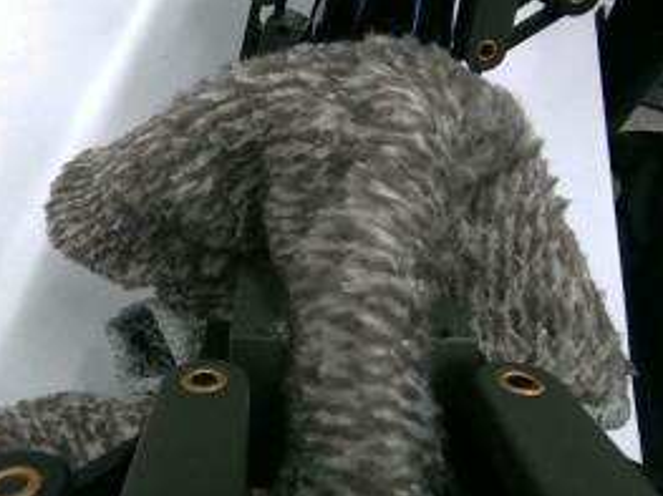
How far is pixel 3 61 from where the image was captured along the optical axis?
17.2 centimetres

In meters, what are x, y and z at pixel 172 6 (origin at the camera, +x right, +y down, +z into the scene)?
(-0.059, -0.090, 0.200)

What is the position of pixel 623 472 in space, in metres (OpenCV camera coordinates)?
(0.030, 0.023, 0.059)

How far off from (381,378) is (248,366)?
20 millimetres

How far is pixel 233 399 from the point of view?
67 mm

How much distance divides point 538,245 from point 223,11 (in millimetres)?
160

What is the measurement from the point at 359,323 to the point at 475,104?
0.041 metres

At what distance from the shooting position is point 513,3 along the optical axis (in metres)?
0.131

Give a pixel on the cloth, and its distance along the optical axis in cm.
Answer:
(351,182), 8.1 cm

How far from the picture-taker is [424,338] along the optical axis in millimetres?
79

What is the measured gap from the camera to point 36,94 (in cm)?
17.1

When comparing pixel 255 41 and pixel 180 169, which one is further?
pixel 255 41

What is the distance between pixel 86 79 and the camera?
0.178 meters

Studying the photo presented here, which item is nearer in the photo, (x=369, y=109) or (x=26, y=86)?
(x=369, y=109)

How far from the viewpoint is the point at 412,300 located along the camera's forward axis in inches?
3.05

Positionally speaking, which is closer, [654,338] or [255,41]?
[255,41]

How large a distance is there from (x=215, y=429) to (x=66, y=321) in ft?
0.333

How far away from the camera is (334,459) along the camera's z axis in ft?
0.226
